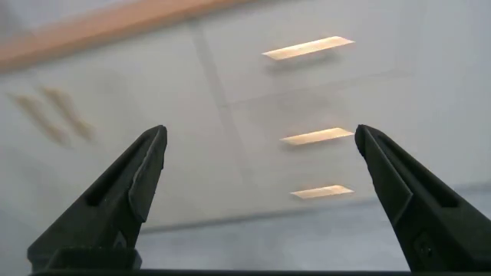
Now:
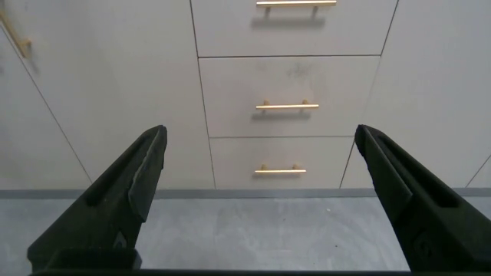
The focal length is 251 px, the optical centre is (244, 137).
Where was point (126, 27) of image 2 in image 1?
[155, 95]
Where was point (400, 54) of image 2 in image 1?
[421, 67]
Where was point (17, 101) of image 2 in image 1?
[77, 166]
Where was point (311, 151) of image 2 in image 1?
[343, 168]
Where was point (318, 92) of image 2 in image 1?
[341, 116]
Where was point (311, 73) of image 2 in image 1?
[331, 101]
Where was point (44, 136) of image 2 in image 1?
hidden
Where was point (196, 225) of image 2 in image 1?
[245, 250]
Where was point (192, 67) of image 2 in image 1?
[217, 116]
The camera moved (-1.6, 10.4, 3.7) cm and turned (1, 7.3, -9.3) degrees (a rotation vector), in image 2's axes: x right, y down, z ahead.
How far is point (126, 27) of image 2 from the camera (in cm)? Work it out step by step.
Match in image 1: (155, 95)
Lens distortion: small
Corrected for the turn = (155, 95) rotated by (-1, -7.3, 9.3) degrees = (126, 80)
Parallax in y = 80 - 27 = 53 px
Pixels from centre = 80 - 137 = -57 px
Depth = (focal length × move down - pixels from centre × move ahead) / parallax = (251 × 10.4 - (-57) × 3.7) / 53 = (2610.4 - (-210.9)) / 53 = 2821.3 / 53 = 53.2 cm
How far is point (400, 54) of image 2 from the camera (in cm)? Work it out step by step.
Match in image 1: (421, 67)
Lens distortion: small
Corrected for the turn = (421, 67) rotated by (-1, -7.3, 9.3) degrees = (384, 102)
Parallax in y = 102 - 54 = 48 px
Pixels from centre = 102 - 137 = -35 px
Depth = (focal length × move down - pixels from centre × move ahead) / parallax = (251 × 10.4 - (-35) × 3.7) / 48 = (2610.4 - (-129.5)) / 48 = 2739.9 / 48 = 57.1 cm
